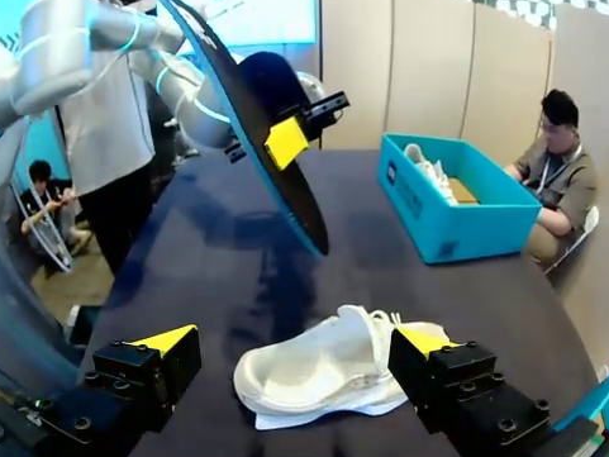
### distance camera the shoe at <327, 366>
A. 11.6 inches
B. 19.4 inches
A. 11.6 inches

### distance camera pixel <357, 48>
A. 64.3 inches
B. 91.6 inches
A. 64.3 inches

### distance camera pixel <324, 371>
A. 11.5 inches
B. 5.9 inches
A. 11.5 inches

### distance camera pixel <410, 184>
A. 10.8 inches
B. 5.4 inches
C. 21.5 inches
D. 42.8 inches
C. 21.5 inches

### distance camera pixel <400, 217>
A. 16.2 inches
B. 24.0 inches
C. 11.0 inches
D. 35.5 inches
B. 24.0 inches

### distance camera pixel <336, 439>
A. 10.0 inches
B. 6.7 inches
A. 10.0 inches

